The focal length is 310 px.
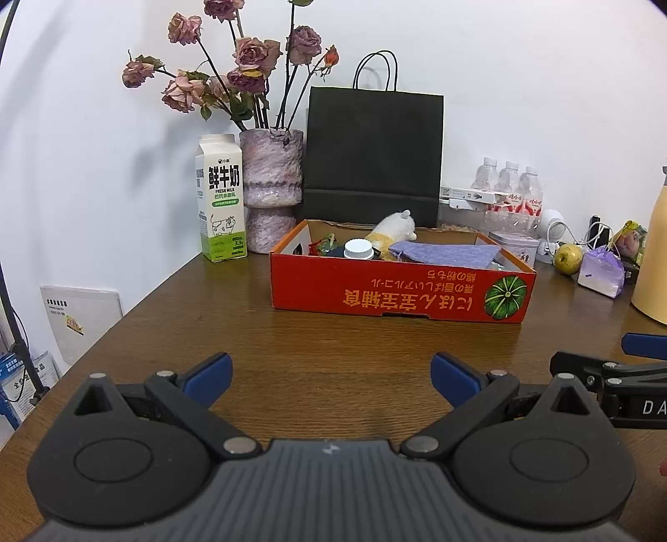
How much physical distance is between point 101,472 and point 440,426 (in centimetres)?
7.6

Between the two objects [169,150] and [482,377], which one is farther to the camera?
[169,150]

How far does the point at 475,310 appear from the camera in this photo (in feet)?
1.139

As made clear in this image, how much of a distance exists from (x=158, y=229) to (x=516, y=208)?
865 mm

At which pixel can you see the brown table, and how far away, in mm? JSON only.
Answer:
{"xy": [334, 346], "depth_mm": 307}

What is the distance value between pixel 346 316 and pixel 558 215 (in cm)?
61.9

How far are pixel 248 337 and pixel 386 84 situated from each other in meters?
0.588

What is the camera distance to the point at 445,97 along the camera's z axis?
0.581 metres

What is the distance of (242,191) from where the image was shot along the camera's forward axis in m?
0.546

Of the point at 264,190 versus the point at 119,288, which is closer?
the point at 264,190

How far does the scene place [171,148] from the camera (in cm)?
62.3

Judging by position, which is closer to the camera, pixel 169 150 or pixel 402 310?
pixel 402 310

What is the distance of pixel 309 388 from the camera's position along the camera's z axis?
246 millimetres

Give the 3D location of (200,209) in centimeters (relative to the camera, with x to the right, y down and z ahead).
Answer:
(-24.4, -12.7, 53.2)

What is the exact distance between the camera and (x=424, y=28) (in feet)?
1.702

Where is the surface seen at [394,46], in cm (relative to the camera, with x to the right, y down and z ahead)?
(13.9, -51.8, 54.1)

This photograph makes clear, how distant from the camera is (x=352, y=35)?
0.535 meters

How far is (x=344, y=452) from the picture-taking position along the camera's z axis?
5.7 cm
